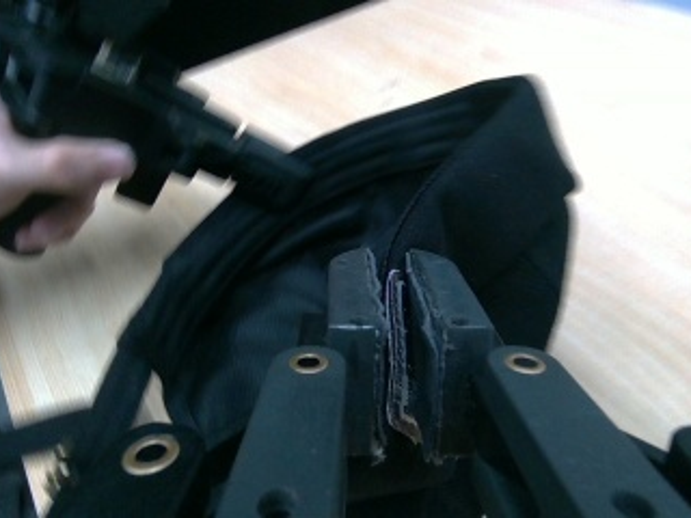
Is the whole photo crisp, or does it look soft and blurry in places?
It looks soft and blurry in places, especially toward the left side.
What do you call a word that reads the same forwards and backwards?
A palindrome
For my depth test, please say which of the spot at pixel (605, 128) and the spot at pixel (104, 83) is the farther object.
spot at pixel (605, 128)
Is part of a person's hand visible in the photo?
Yes, part of a hand is visible at the left edge.
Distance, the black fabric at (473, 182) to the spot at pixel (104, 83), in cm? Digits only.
13.1
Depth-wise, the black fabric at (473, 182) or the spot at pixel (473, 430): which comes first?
spot at pixel (473, 430)
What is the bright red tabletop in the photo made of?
The tabletop isn't bright red; it is a pale, light tan surface that looks like wood.
